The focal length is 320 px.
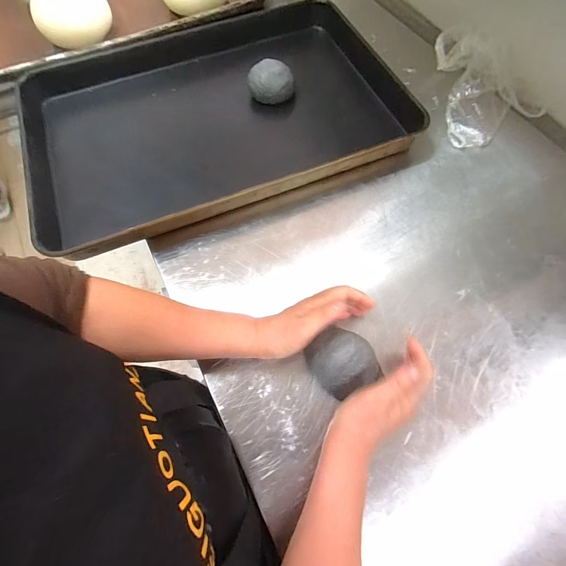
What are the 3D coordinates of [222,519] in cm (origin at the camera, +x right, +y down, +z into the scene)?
(-5.0, 19.5, 26.3)

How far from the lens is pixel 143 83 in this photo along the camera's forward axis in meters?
0.609

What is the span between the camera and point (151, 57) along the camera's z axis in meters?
0.606

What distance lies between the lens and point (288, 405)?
1.229 ft

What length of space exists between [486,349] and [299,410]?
0.244 metres

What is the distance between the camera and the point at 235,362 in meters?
0.398

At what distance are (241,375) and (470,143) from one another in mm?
516

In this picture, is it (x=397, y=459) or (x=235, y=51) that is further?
(x=235, y=51)

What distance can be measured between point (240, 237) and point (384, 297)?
0.723 feet

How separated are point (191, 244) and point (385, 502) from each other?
1.300ft

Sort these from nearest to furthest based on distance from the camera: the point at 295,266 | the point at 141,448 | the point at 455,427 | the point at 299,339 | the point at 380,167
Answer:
the point at 141,448 < the point at 299,339 < the point at 455,427 < the point at 295,266 < the point at 380,167

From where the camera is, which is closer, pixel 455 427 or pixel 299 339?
pixel 299 339

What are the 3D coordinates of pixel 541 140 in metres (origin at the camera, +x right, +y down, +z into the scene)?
(0.435, -0.240, 0.535)

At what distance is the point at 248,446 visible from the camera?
35.7 cm

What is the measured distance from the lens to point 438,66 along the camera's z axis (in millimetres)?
599

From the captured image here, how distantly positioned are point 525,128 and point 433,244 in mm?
302

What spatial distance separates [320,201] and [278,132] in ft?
0.548

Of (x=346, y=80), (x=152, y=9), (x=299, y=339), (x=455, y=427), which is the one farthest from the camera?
(x=152, y=9)

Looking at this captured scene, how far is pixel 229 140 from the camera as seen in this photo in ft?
1.837

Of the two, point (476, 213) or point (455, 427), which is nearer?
point (455, 427)

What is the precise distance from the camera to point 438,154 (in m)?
0.527

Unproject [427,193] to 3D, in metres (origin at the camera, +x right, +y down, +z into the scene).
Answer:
(0.224, -0.139, 0.492)

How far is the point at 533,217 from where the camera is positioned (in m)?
0.471
